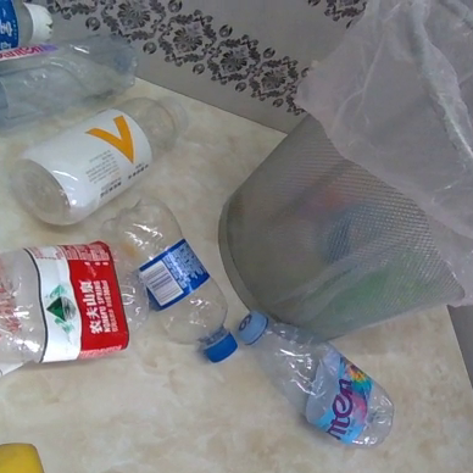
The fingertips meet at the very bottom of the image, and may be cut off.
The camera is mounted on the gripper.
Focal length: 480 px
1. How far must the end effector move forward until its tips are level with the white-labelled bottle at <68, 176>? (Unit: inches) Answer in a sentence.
The approach depth from the fingertips to the white-labelled bottle at <68, 176> is about 11.6in.
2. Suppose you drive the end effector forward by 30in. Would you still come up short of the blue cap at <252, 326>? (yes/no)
no
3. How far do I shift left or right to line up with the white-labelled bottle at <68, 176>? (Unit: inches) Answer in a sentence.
The lateral shift required before the jaws line up with the white-labelled bottle at <68, 176> is 6.4in left.
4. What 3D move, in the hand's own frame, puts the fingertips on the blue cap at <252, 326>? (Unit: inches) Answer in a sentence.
Measured from the fingertips in the tool frame, the blue cap at <252, 326> lies 1.1in left, 6.0in down and 12.9in forward.
